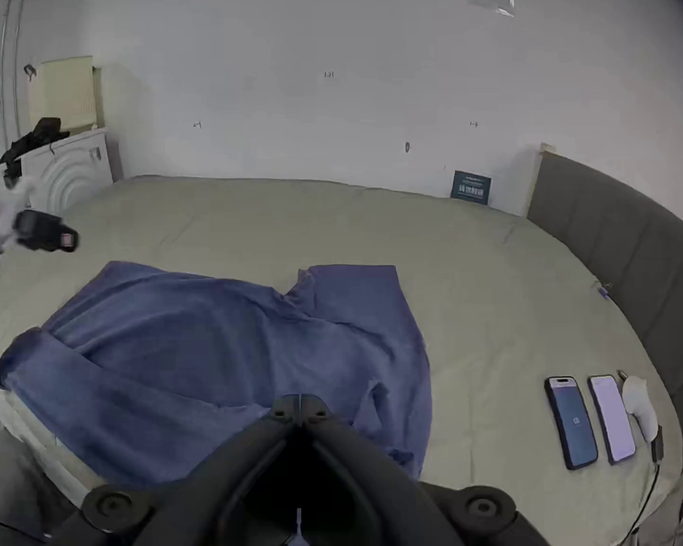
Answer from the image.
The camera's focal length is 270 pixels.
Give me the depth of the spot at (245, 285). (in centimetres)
Roughly 41.7 centimetres from the viewpoint.
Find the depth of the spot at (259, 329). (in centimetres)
It's about 34.9 centimetres away.
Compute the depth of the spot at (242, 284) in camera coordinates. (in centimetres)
That's 41.9 centimetres.
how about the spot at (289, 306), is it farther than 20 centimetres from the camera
yes
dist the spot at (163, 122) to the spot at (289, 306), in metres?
My estimate is 1.346 metres.
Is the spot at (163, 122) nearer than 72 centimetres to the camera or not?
no
